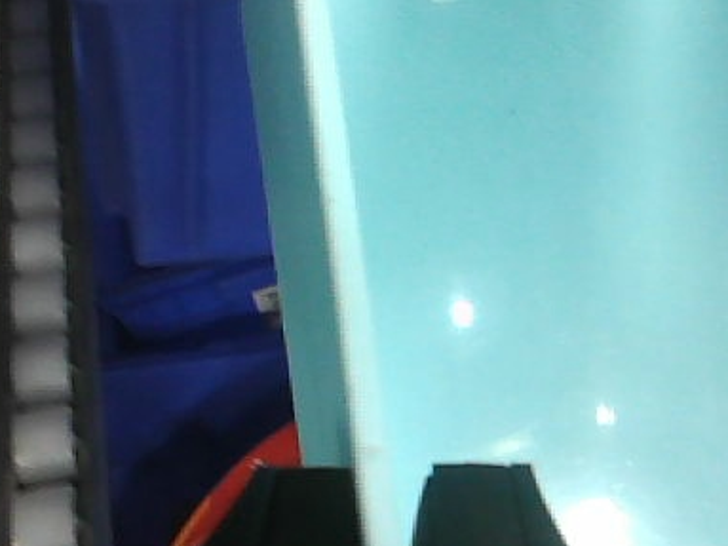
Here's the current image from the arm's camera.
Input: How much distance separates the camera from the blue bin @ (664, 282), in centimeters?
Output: 22.6 cm or so.
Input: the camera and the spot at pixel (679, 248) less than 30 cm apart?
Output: Yes.
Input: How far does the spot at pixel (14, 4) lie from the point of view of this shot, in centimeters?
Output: Roughly 55.5 cm.
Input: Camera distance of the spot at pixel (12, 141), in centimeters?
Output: It's 48.6 cm away.
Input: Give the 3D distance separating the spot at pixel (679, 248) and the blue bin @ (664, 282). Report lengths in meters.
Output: Best guess: 0.010 m.
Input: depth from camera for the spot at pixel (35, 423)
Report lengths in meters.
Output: It's about 0.397 m away.
